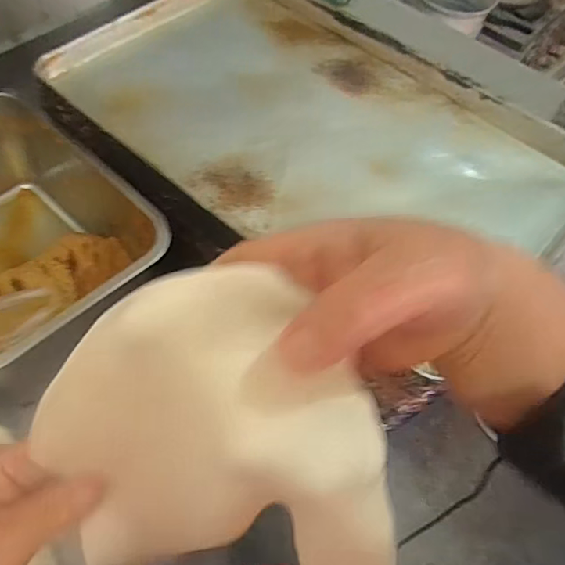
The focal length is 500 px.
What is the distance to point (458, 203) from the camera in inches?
23.33

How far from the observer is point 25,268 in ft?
1.942

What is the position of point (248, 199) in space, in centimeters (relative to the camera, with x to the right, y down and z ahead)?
(-4.1, -9.0, 55.7)

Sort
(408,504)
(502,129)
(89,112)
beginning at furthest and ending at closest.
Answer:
(408,504) > (502,129) > (89,112)

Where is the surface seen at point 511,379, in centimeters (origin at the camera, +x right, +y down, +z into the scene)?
(10.0, 4.4, 23.3)

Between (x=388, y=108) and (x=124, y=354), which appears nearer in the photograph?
(x=124, y=354)

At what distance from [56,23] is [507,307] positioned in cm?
107.1

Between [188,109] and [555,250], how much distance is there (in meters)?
0.459

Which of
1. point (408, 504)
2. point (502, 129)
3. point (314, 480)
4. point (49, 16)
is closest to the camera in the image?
point (314, 480)

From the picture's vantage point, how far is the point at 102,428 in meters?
0.210

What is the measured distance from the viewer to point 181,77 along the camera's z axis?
2.205 feet

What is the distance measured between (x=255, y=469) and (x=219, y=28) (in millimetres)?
690

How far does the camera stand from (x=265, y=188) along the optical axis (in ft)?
1.858

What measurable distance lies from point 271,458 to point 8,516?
0.482ft

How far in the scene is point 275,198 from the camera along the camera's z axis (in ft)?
1.844

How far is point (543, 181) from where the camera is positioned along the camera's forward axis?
62.6cm

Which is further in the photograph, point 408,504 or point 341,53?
point 408,504

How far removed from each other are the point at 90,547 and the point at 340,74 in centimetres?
63.4

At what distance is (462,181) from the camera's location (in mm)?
614

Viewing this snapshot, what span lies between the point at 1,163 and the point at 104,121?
0.173 meters

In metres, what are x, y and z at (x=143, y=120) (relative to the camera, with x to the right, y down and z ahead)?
(-0.181, -0.207, 0.640)

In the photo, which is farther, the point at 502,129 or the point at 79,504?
the point at 502,129

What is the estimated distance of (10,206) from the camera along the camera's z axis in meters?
0.698
